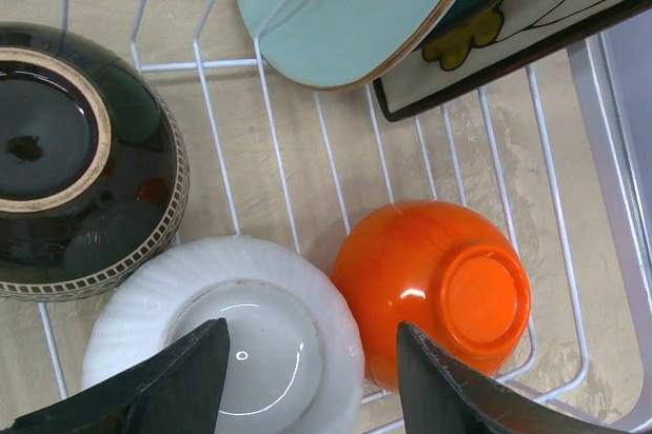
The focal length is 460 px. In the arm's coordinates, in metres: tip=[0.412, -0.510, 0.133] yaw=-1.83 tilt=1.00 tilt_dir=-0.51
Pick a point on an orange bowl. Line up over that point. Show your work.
Orange bowl: pixel (428, 268)
Going straight down, the gripper lands at: (303, 328)
Offset right in the picture: about 0.068 m
Offset up in the picture: about 0.025 m
Picture right, in the arm's axes = (cos(yaw), sin(yaw)) = (cos(-1.83), sin(-1.83)) = (-0.256, -0.967)
Picture up, in the arm's axes = (-sin(yaw), cos(yaw)) = (0.967, -0.256)
Move = offset right * picture right + offset up * picture up = 0.068 * (-0.256, -0.967) + 0.025 * (0.967, -0.256) = (0.007, -0.072) m
New position = tip + move = (0.412, -0.510) + (0.007, -0.072) = (0.419, -0.582) m
Distance to move = sqrt(0.007^2 + (-0.072)^2) = 0.072 m
Lined up before moving (within 0.02 m)? 0.072 >= 0.02, so no
